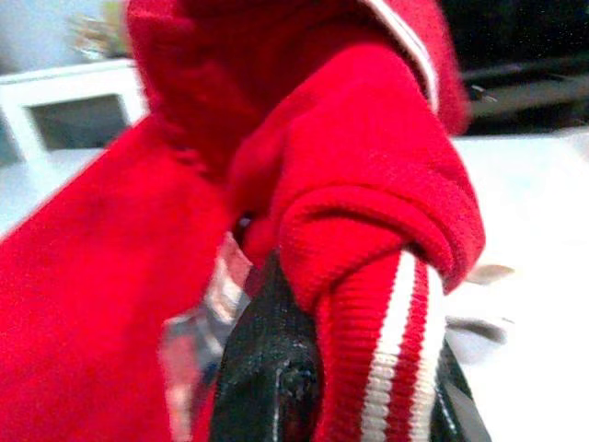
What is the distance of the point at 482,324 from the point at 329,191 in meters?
0.204

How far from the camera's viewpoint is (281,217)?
62mm

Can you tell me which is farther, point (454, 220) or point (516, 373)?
point (516, 373)

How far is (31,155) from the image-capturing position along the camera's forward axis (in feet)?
3.373

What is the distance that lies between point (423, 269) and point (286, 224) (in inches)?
0.88

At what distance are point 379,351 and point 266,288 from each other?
23 millimetres

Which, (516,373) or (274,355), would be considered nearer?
(274,355)

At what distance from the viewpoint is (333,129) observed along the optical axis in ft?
0.217

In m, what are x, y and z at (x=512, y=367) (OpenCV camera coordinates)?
(0.118, 0.081, 0.197)

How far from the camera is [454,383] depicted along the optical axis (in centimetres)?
6.1

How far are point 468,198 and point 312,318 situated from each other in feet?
0.111

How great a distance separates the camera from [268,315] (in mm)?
62

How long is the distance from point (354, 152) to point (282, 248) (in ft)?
0.066

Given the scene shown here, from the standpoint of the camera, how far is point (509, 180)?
1.359ft

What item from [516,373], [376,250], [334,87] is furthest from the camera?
[516,373]

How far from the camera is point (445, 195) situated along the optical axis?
5.9 cm

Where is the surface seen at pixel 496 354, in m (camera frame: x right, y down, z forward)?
(0.114, 0.077, 0.205)

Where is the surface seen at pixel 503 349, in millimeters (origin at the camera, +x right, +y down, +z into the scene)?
(119, 75, 207)

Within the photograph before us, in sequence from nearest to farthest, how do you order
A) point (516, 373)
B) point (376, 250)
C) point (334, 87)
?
point (376, 250) < point (334, 87) < point (516, 373)

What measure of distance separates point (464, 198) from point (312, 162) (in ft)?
0.087

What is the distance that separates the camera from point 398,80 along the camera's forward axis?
7.5 cm

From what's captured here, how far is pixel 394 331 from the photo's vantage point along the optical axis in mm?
53

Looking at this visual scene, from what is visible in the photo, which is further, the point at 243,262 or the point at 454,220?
the point at 243,262
